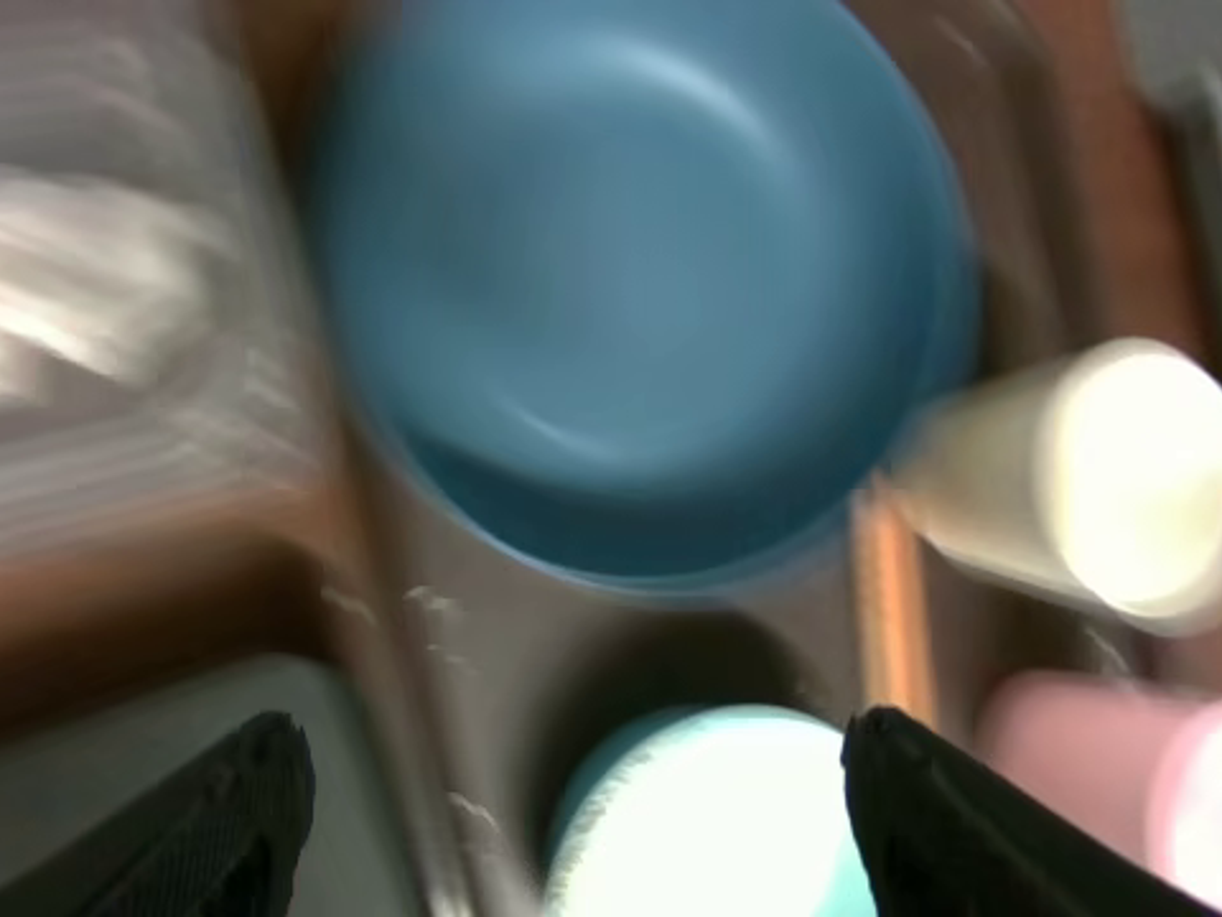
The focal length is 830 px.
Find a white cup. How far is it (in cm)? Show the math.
Position in the image: (1083, 480)
Endpoints: (1051, 596), (1137, 340)
Apparent span = √((1137 - 1051)² + (596 - 340)²) = 270 px
Real span ≈ 8.0 cm
Distance = focal length × real span / apparent span = 830 × 8.0 / 270 = 24.6 cm
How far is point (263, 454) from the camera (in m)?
0.258
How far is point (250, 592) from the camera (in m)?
0.258
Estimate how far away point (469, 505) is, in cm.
23.9
